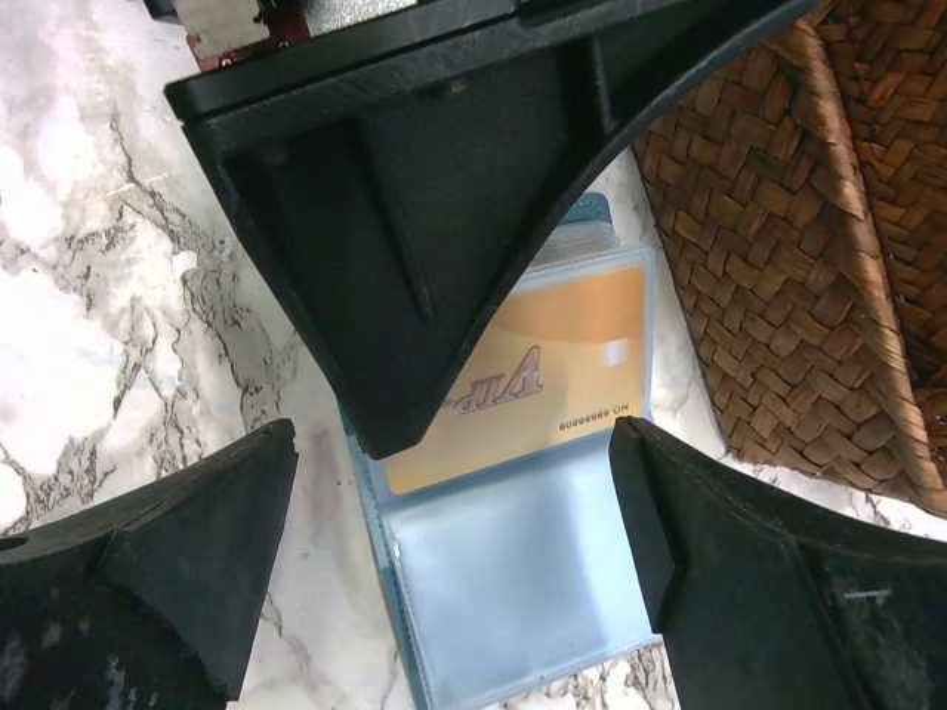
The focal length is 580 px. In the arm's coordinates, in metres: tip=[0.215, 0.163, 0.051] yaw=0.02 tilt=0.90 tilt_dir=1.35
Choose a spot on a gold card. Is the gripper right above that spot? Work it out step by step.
Gold card: at (554, 369)
Where the gripper would land: (426, 419)
Gap right in the image ≈ 0.031 m
Gap up in the image ≈ 0.016 m
Image right, in the arm's axes = (cos(yaw), sin(yaw)) = (cos(0.02), sin(0.02)) = (1.000, 0.020)
Image up, in the arm's axes = (-sin(yaw), cos(yaw)) = (-0.020, 1.000)
Move = gap right × image right + gap up × image up = 0.031 × (1.000, 0.020) + 0.016 × (-0.020, 1.000) = (0.031, 0.017) m
Goal = tip + move = (0.215, 0.163) + (0.031, 0.017) = (0.246, 0.180) m
Length of the move = √(0.031² + 0.017²) = 0.035 m
Lined up (within 0.02 m)? 0.035 ≥ 0.02, so no
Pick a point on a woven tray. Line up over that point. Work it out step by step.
Woven tray: at (801, 265)
Where the gripper would land: (426, 419)
Gap right in the image ≈ 0.090 m
Gap up in the image ≈ 0.043 m
Image right, in the arm's axes = (cos(yaw), sin(yaw)) = (cos(0.02), sin(0.02)) = (1.000, 0.020)
Image up, in the arm's axes = (-sin(yaw), cos(yaw)) = (-0.020, 1.000)
Move = gap right × image right + gap up × image up = 0.090 × (1.000, 0.020) + 0.043 × (-0.020, 1.000) = (0.089, 0.045) m
Goal = tip + move = (0.215, 0.163) + (0.089, 0.045) = (0.304, 0.208) m
Length of the move = √(0.089² + 0.045²) = 0.100 m
Lined up already (within 0.02 m)? 0.100 ≥ 0.02, so no
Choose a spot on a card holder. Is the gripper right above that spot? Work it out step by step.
Card holder: at (508, 576)
Where the gripper would land: (426, 419)
Gap right in the image ≈ 0.020 m
Gap up in the image ≈ -0.045 m
Image right, in the arm's axes = (cos(yaw), sin(yaw)) = (cos(0.02), sin(0.02)) = (1.000, 0.020)
Image up, in the arm's axes = (-sin(yaw), cos(yaw)) = (-0.020, 1.000)
Move = gap right × image right + gap up × image up = 0.020 × (1.000, 0.020) + (-0.045) × (-0.020, 1.000) = (0.021, -0.045) m
Goal = tip + move = (0.215, 0.163) + (0.021, -0.045) = (0.236, 0.118) m
Length of the move = √(0.021² + (-0.045)²) = 0.050 m
Lined up (within 0.02 m)? 0.050 ≥ 0.02, so no
